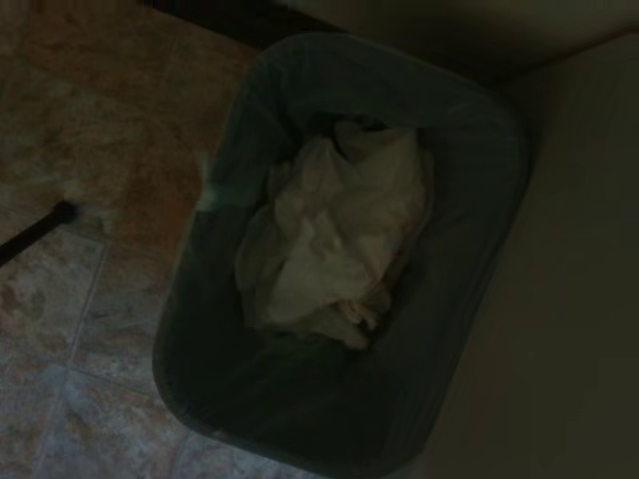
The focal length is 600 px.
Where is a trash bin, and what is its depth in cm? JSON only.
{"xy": [318, 406], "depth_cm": 62.4}
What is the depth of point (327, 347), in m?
0.738
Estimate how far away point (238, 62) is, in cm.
87.6
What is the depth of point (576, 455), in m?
0.349
